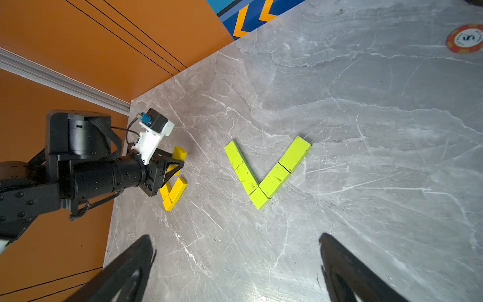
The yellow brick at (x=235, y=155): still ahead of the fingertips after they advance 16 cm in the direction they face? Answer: yes
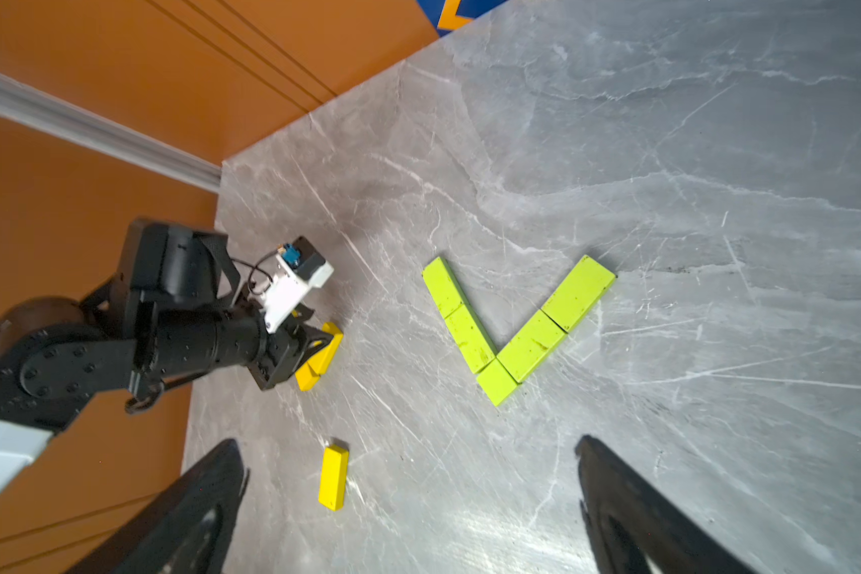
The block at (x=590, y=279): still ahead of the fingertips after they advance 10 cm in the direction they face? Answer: yes
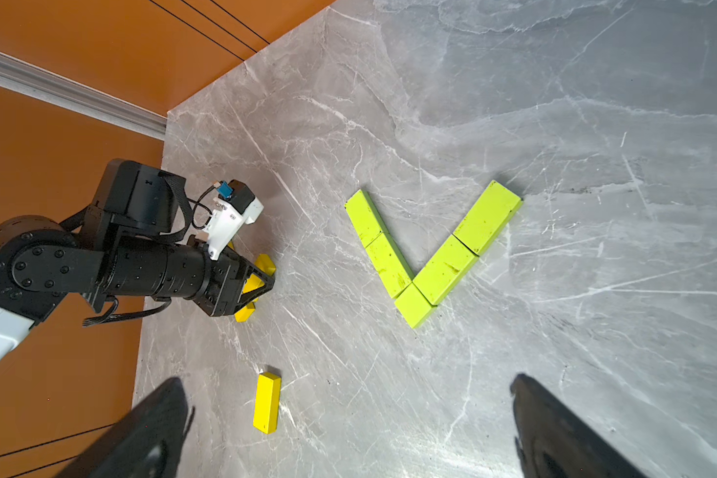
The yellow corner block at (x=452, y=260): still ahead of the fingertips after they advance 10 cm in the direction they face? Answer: yes
